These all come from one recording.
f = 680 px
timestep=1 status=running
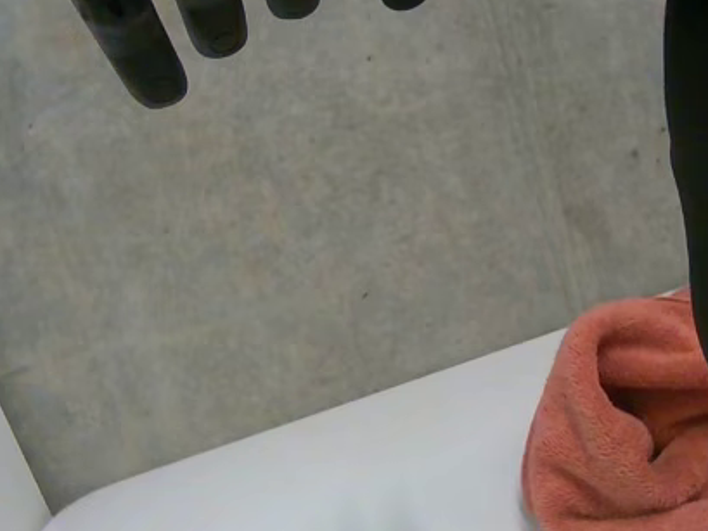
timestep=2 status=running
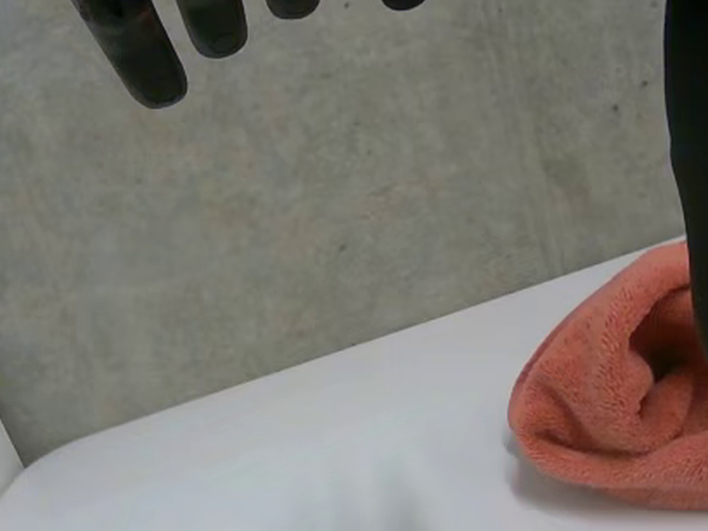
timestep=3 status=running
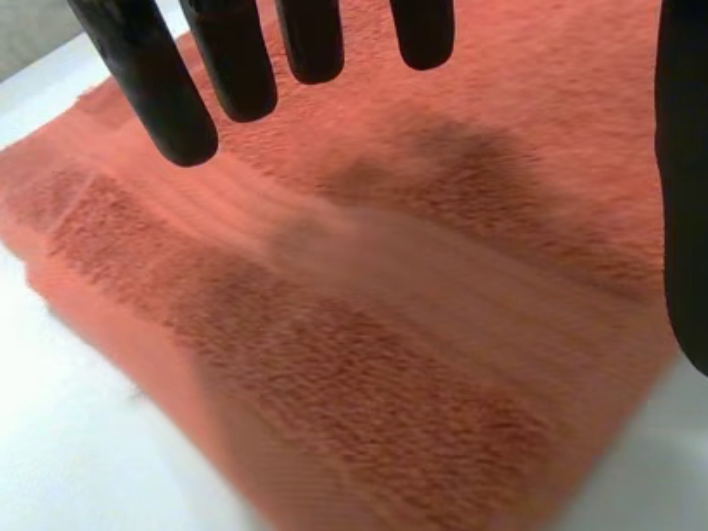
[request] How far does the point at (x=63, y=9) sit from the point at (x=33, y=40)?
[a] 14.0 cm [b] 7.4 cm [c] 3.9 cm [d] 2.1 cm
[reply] c
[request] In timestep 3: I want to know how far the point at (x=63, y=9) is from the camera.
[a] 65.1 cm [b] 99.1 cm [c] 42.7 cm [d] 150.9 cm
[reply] a
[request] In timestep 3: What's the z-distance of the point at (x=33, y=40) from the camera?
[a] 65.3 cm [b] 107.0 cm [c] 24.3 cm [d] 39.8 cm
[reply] a
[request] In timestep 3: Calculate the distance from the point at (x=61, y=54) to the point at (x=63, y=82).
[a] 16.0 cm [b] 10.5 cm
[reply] b
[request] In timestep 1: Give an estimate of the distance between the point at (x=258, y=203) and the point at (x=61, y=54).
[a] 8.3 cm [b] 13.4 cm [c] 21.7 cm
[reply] c
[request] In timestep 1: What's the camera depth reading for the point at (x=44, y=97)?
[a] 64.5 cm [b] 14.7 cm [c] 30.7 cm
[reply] a
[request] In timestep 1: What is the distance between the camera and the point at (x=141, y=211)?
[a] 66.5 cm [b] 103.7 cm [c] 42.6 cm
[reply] a
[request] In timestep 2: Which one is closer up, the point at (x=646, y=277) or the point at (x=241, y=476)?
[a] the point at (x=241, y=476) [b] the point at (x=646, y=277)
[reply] b
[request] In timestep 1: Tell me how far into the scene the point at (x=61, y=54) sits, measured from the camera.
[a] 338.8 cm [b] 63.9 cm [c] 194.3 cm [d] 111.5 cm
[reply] b
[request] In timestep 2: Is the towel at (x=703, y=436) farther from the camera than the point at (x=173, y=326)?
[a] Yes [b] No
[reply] b
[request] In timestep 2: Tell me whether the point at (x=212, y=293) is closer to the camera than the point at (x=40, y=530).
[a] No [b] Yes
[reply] a
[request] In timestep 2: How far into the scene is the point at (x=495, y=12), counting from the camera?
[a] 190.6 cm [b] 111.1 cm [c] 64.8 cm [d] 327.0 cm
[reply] c
